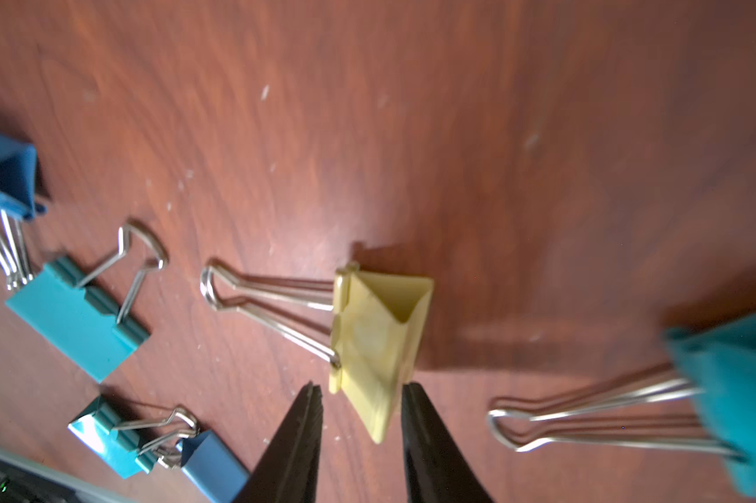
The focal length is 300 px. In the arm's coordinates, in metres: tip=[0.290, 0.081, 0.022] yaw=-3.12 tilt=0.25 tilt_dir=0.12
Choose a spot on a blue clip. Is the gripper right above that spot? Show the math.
Blue clip: at (68, 309)
Spot straight below the gripper: (366, 403)
Offset right in the picture ≈ -0.136 m
Offset up in the picture ≈ 0.000 m
Picture right, in the arm's axes = (cos(yaw), sin(yaw)) = (cos(-3.12), sin(-3.12)) = (-1.000, -0.022)
Picture up, in the arm's axes = (-sin(yaw), cos(yaw)) = (0.022, -1.000)
Move = offset right × picture right + offset up × picture up = -0.136 × (-1.000, -0.022) + 0.000 × (0.022, -1.000) = (0.136, 0.003) m
Goal = tip + move = (0.290, 0.081) + (0.136, 0.003) = (0.426, 0.084) m
Distance to move = √(0.136² + 0.003²) = 0.136 m
Lined up (within 0.02 m)? 0.136 ≥ 0.02, so no
